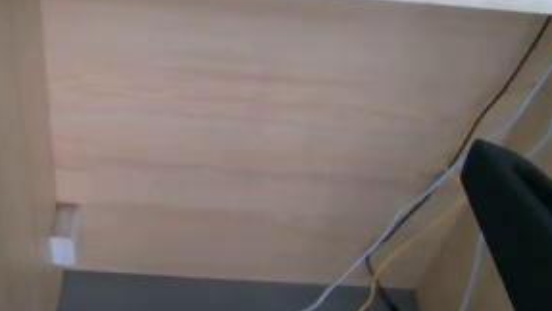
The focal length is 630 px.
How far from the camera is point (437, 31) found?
0.944 m

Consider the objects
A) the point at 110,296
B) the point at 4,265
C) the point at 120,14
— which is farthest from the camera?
the point at 110,296

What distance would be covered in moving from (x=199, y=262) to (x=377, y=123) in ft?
1.499

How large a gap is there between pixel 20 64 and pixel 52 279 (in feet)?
1.614

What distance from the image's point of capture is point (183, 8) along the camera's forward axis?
867 mm

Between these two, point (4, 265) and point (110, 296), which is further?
point (110, 296)

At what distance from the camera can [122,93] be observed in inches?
37.35

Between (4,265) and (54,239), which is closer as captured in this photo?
(4,265)

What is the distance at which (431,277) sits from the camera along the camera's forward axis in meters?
1.289

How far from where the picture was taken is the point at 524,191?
0.398 ft

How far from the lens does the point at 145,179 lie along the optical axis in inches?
42.45

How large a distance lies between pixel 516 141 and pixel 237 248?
521mm

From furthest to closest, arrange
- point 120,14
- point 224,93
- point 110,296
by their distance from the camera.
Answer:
point 110,296, point 224,93, point 120,14

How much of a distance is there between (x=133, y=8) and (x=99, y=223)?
460mm

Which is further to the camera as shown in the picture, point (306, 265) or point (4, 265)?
point (306, 265)

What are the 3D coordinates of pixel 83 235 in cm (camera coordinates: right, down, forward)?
(-36.7, 15.2, 115.2)

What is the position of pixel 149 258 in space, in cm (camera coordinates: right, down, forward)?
(-25.7, 20.7, 123.3)

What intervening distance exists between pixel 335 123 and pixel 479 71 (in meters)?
0.221

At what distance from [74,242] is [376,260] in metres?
0.587

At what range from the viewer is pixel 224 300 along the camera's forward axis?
1238 millimetres

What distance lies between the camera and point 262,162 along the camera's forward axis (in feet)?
3.555

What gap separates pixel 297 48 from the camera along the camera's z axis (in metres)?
0.936

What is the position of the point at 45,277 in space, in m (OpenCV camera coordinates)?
(-0.384, 0.203, 0.996)
